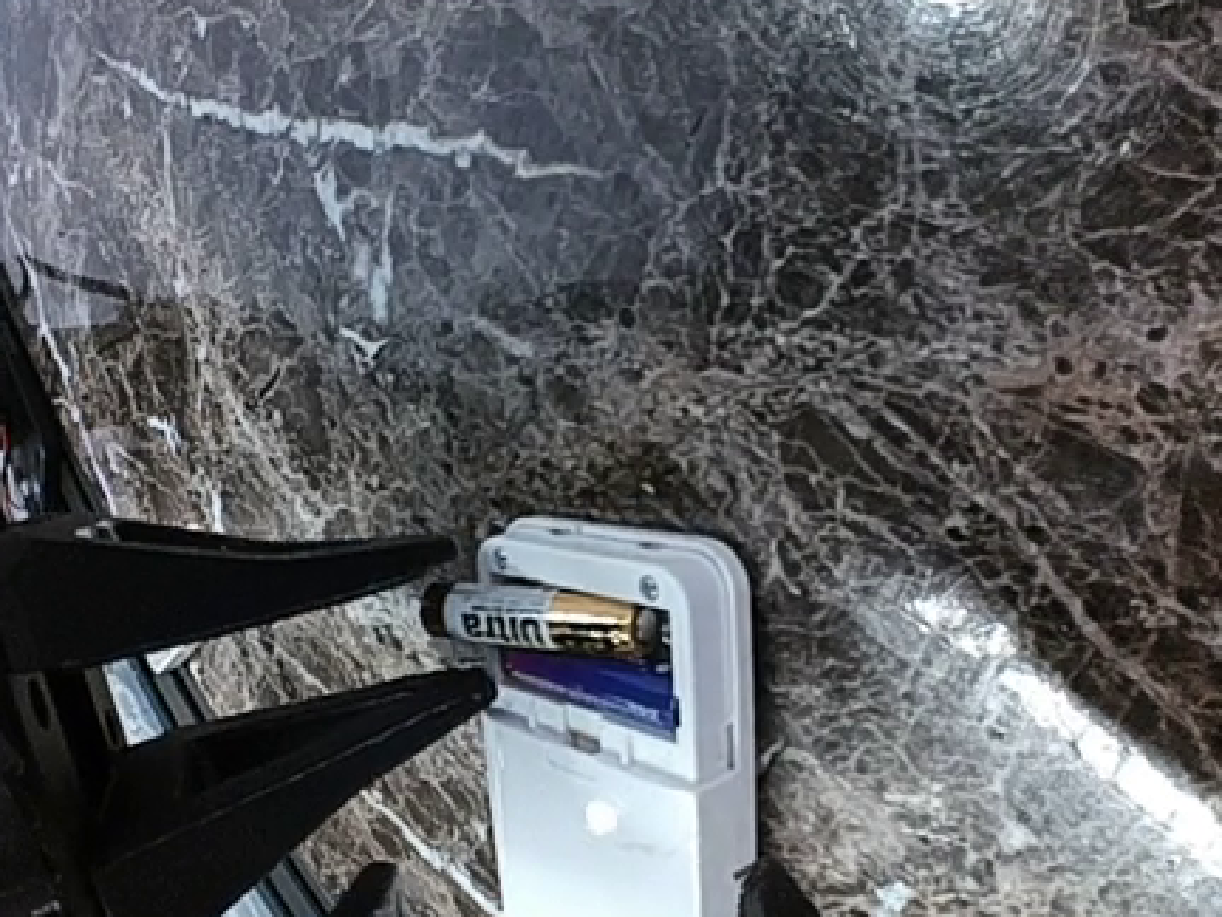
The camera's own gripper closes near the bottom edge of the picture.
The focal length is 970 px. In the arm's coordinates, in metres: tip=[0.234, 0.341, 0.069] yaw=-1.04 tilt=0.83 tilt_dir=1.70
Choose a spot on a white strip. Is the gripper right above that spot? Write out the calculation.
White strip: pixel (397, 134)
Spot straight below the gripper: (853, 721)
Offset right in the picture ≈ -0.108 m
Offset up in the picture ≈ 0.094 m
Picture right, in the arm's axes = (cos(yaw), sin(yaw)) = (cos(-1.04), sin(-1.04)) = (0.506, -0.862)
Picture up, in the arm's axes = (-sin(yaw), cos(yaw)) = (0.862, 0.506)
Move = offset right × picture right + offset up × picture up = -0.108 × (0.506, -0.862) + 0.094 × (0.862, 0.506) = (0.026, 0.141) m
New position = tip + move = (0.234, 0.341) + (0.026, 0.141) = (0.260, 0.482) m
Distance to move = √(0.026² + 0.141²) = 0.143 m
Lined up (within 0.02 m)? 0.143 ≥ 0.02, so no
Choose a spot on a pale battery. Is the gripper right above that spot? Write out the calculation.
Pale battery: pixel (490, 615)
Spot straight below the gripper: (853, 721)
Offset right in the picture ≈ -0.058 m
Offset up in the picture ≈ 0.008 m
Picture right, in the arm's axes = (cos(yaw), sin(yaw)) = (cos(-1.04), sin(-1.04)) = (0.506, -0.862)
Picture up, in the arm's axes = (-sin(yaw), cos(yaw)) = (0.862, 0.506)
Move = offset right × picture right + offset up × picture up = -0.058 × (0.506, -0.862) + 0.008 × (0.862, 0.506) = (-0.022, 0.054) m
New position = tip + move = (0.234, 0.341) + (-0.022, 0.054) = (0.212, 0.395) m
Distance to move = √((-0.022)² + 0.054²) = 0.058 m
Lined up (within 0.02 m)? 0.058 ≥ 0.02, so no
